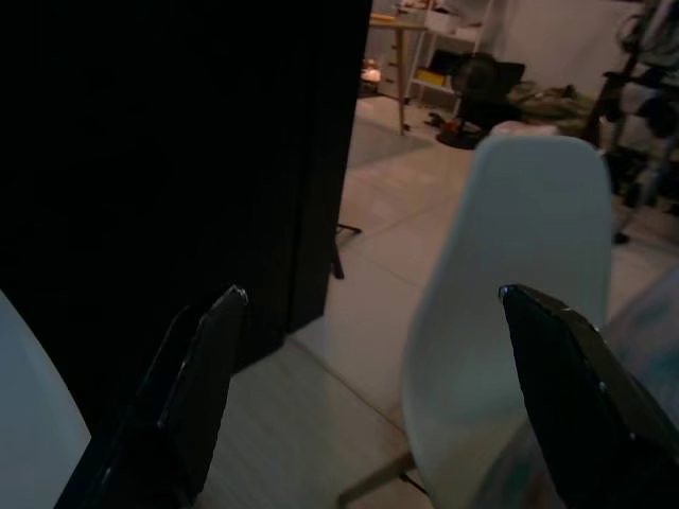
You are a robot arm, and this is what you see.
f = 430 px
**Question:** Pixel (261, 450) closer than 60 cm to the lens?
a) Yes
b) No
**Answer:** b)

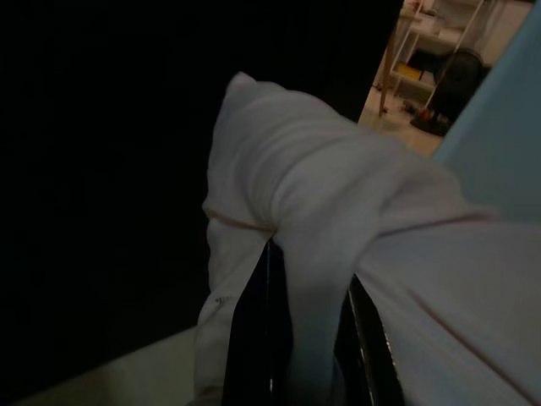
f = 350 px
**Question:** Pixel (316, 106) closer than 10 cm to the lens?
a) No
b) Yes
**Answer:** a)

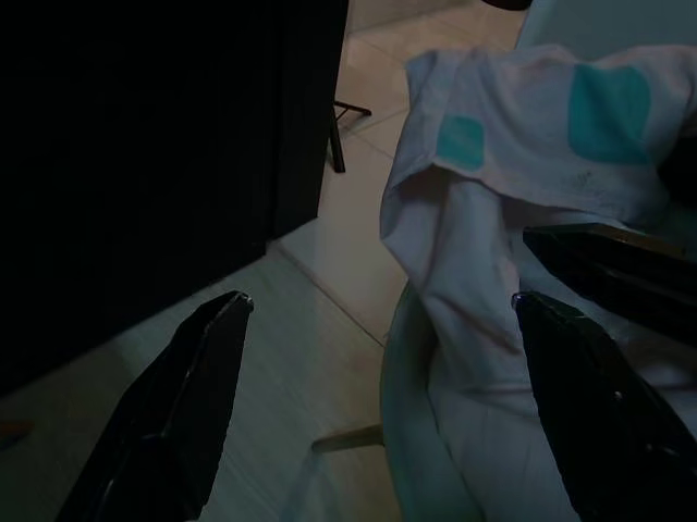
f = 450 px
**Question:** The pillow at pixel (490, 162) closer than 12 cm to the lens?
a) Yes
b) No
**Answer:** b)

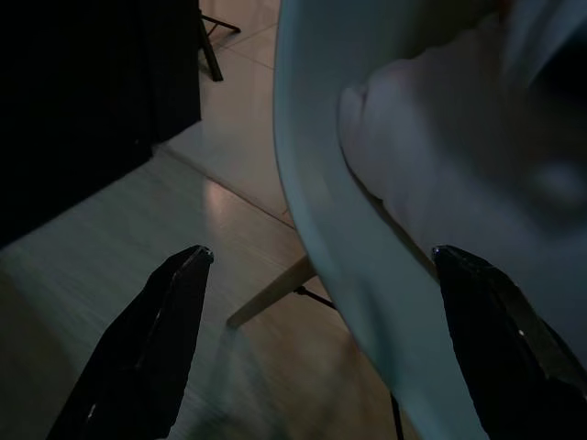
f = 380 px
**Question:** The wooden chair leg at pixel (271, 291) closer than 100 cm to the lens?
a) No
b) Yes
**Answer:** b)

